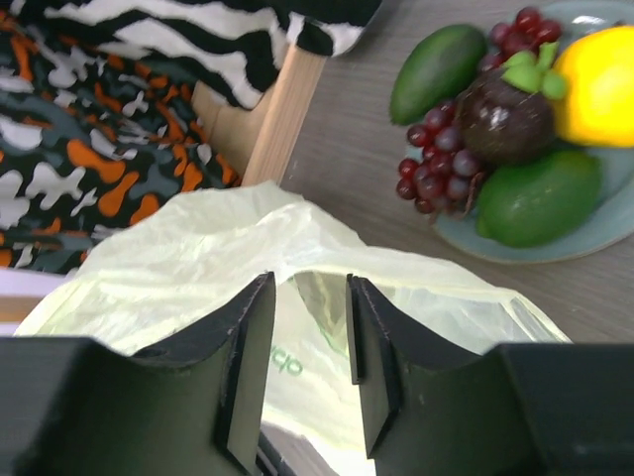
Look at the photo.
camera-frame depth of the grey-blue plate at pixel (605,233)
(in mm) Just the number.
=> 271
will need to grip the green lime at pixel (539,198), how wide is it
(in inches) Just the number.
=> 2.2
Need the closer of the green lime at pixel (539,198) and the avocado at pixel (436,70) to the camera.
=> green lime
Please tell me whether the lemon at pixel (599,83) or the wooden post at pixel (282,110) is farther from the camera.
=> wooden post
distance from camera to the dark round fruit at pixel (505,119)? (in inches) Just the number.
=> 9.5
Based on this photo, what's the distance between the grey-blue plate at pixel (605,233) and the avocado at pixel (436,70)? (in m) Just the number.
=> 0.180
